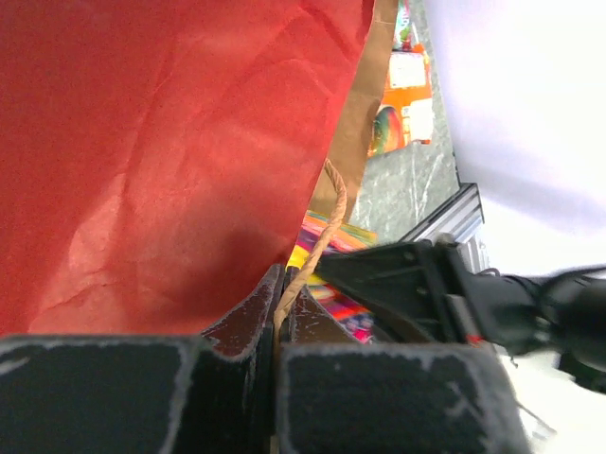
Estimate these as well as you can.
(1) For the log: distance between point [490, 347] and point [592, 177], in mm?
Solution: 550
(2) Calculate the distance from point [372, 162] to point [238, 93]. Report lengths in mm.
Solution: 408
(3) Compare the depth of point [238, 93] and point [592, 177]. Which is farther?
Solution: point [592, 177]
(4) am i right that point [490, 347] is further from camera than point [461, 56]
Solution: Nope.
